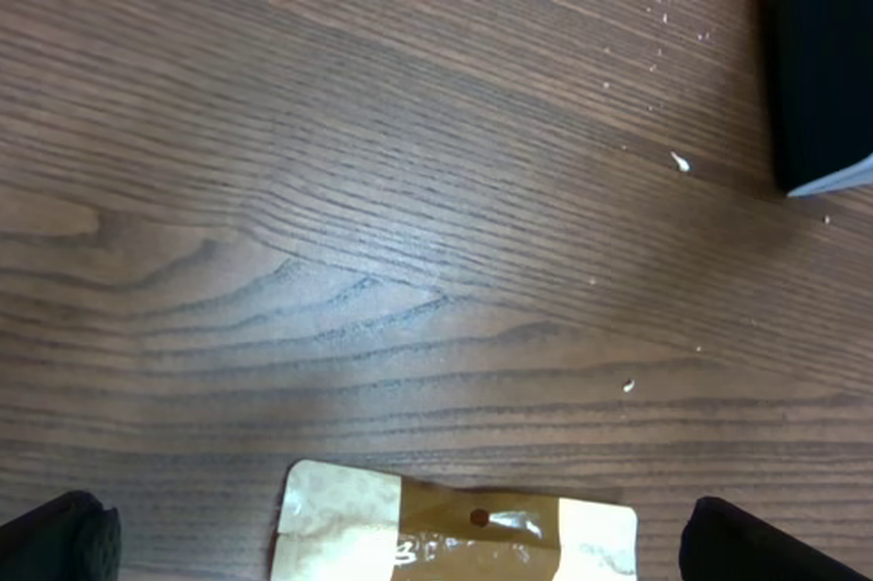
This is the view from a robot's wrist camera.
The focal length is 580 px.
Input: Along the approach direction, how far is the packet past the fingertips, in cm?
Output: 8 cm.
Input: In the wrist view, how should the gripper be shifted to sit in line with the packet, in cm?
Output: You'd go 1 cm right and 10 cm down.
